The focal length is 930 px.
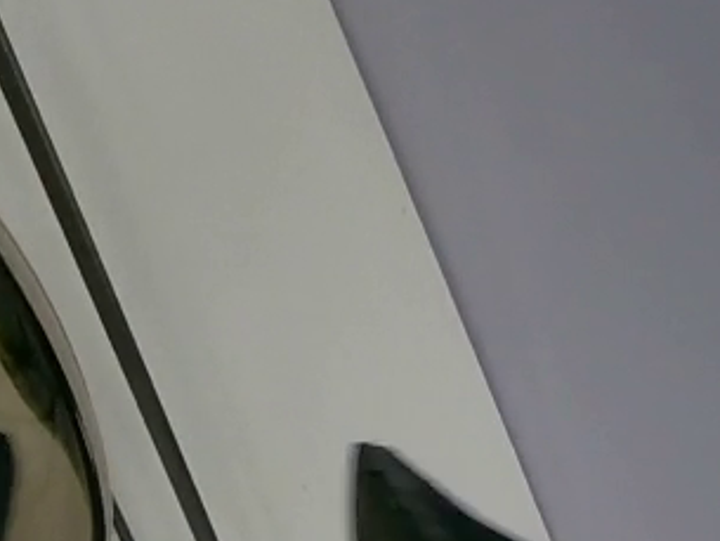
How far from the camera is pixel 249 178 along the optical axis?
34.3 cm

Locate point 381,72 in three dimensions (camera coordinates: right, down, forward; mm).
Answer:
(7, -76, 370)

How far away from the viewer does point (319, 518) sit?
384 millimetres

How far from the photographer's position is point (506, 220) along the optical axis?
37.8 cm

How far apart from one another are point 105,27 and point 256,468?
0.566ft

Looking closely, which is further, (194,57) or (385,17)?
(385,17)

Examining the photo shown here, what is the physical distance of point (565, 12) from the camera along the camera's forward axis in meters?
0.305

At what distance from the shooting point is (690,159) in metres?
0.308

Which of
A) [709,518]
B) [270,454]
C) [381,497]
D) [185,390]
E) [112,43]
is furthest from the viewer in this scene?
[709,518]

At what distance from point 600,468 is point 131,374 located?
0.229m

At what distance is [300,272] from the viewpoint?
1.193 feet

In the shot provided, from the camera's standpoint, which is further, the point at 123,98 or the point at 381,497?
the point at 123,98

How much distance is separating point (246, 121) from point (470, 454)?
0.197m

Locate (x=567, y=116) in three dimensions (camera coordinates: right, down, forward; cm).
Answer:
(6.7, -5.0, 32.8)

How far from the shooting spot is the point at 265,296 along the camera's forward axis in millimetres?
353

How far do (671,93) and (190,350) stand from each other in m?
0.176

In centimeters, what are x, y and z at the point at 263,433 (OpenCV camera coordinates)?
(-3.8, 6.4, 35.9)

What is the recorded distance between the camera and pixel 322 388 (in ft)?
1.237

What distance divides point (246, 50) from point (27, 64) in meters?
0.084

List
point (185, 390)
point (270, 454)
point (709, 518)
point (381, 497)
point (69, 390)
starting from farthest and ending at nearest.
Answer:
1. point (709, 518)
2. point (270, 454)
3. point (185, 390)
4. point (69, 390)
5. point (381, 497)

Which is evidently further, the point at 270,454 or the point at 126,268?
the point at 270,454

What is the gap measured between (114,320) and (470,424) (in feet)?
0.638

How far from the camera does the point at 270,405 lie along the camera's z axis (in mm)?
360
